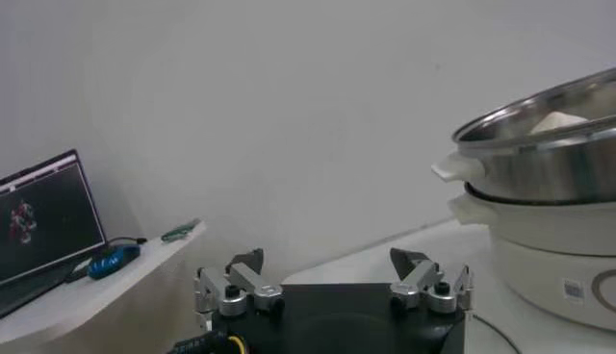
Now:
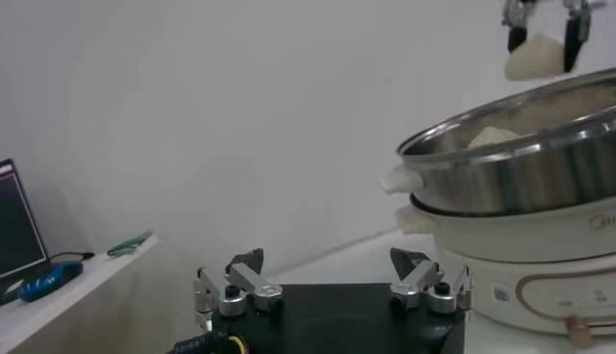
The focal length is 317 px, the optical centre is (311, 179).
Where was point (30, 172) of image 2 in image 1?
[92, 160]
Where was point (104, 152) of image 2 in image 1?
[156, 142]
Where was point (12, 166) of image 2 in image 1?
[75, 156]
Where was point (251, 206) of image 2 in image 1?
[294, 196]
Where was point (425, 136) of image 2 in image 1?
[483, 122]
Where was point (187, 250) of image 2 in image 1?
[231, 238]
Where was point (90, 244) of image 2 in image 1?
[142, 231]
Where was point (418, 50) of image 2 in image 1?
[470, 34]
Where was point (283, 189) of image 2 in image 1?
[326, 180]
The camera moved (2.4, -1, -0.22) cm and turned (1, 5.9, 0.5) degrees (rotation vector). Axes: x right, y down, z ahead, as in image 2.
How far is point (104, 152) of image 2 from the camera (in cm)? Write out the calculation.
Same point in image 1: (156, 142)
Lens distortion: small
Corrected for the turn = (156, 142) rotated by (-1, -5.9, -0.5) degrees = (113, 147)
Disparity in x = 113 - 104 = 9 px, too small to triangulate
Depth ≈ 71.6 cm
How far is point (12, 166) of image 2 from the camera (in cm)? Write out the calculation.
Same point in image 1: (75, 156)
Lens distortion: small
Corrected for the turn = (75, 156) rotated by (-1, -5.9, -0.5) degrees = (20, 162)
Disparity in x = 20 - 12 = 8 px, too small to triangulate
Depth ≈ 65.3 cm
